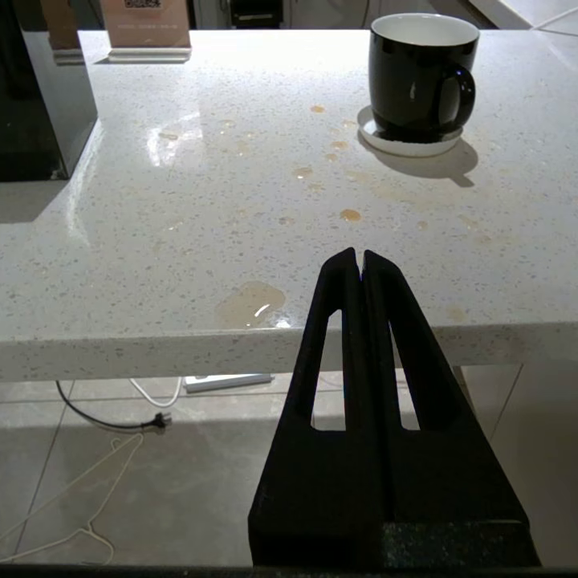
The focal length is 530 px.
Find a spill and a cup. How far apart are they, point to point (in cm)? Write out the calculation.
Spill: at (254, 302), depth ≈ 33.5 cm
Cup: at (422, 42), depth ≈ 44.5 cm
Difference across the image ≈ 25.7 cm
Depth difference = 44.5 − 33.5 = 11.0 cm
Distance = √(difference across the image² + depth difference²) = √(25.7² + 11.0²) = 28.0 cm
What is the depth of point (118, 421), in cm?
126.0
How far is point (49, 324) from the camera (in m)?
0.32
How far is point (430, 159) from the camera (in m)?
0.48
